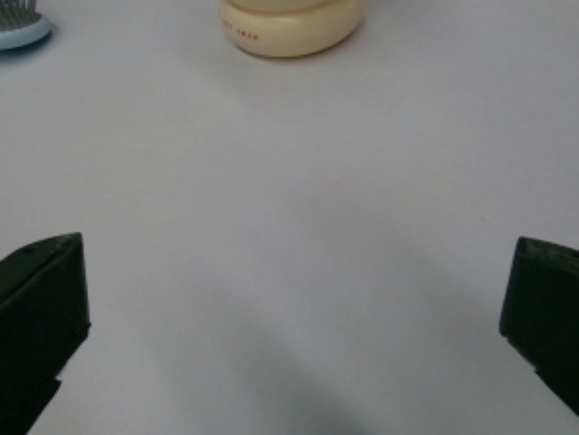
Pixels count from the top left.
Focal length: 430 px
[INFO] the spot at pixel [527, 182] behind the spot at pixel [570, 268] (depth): 13.3 centimeters.
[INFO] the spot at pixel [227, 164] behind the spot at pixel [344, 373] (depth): 7.2 centimeters.
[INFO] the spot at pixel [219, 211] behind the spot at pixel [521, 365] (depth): 5.4 centimeters.
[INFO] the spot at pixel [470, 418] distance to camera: 15.1 centimeters.
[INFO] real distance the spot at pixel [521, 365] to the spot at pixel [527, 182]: 9.2 centimeters.
